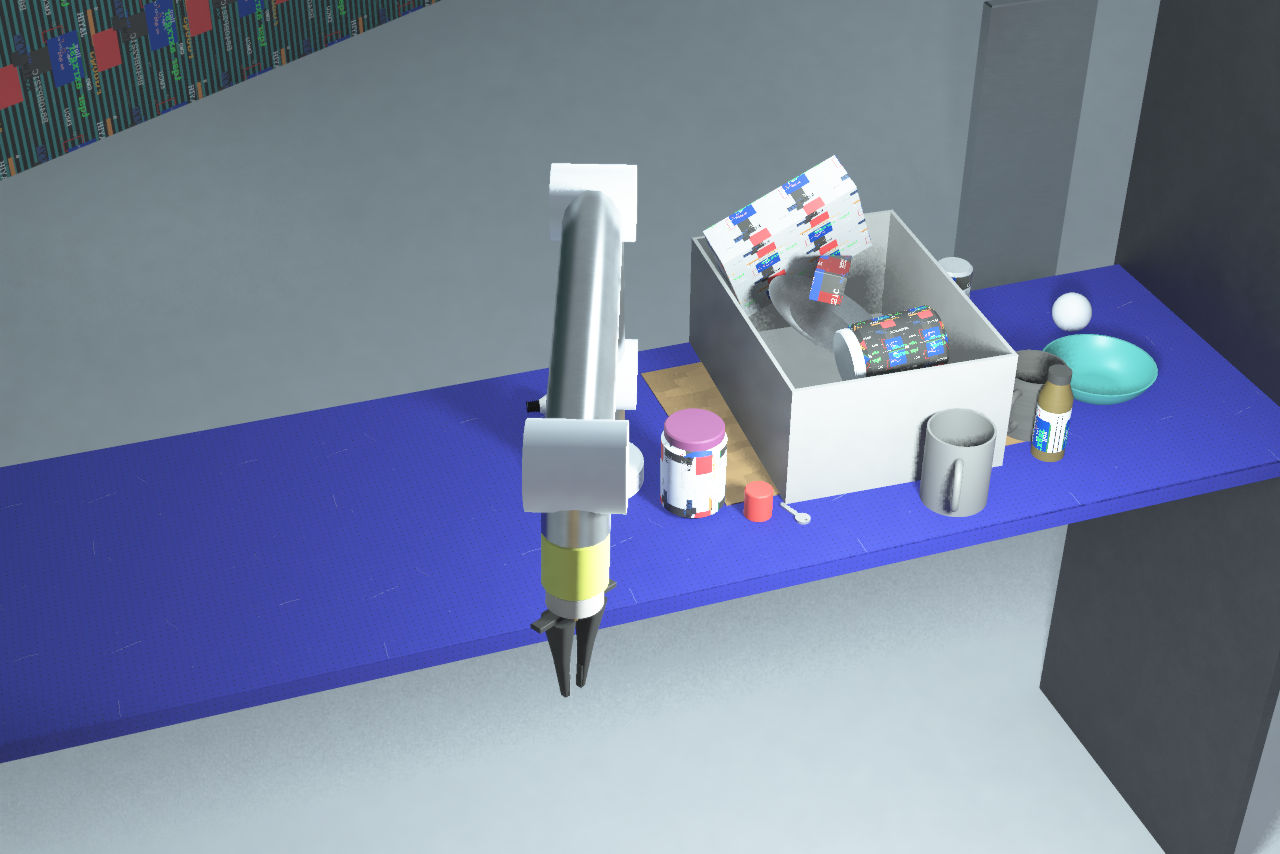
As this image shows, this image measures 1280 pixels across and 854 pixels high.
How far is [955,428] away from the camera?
7.536 ft

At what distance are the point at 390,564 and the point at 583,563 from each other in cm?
54.8

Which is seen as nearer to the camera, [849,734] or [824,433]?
[824,433]

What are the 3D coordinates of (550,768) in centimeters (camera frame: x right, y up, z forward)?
(-15.5, -59.1, 314.7)

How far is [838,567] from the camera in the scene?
7.257 feet

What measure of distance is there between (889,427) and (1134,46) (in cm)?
387.7

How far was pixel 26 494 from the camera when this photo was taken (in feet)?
7.556

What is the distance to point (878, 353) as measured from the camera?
7.414 feet

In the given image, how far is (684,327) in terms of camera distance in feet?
14.243

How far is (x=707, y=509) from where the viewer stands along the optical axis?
7.395 ft

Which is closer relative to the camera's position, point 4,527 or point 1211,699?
point 4,527

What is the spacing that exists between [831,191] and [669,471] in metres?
0.435

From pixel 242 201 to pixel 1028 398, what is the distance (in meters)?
2.994

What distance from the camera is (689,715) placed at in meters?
3.256

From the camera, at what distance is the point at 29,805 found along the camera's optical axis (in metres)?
3.070

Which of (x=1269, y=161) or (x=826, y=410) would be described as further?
(x=1269, y=161)

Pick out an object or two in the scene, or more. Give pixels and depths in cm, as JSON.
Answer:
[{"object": "box", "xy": [830, 279], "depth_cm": 234.4}, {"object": "ball", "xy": [1072, 312], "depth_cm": 259.9}]

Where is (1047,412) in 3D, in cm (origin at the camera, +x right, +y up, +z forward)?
(52.3, 1.9, 233.1)
